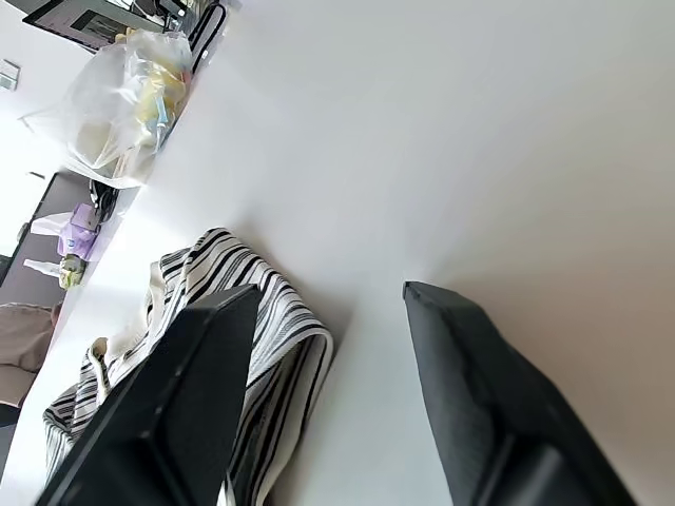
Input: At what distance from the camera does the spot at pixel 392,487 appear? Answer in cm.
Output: Approximately 8.2 cm.
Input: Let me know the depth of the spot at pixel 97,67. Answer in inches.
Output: 18.5 in or so.
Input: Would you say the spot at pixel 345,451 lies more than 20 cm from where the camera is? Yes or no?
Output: no
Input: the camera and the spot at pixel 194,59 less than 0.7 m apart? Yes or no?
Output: yes
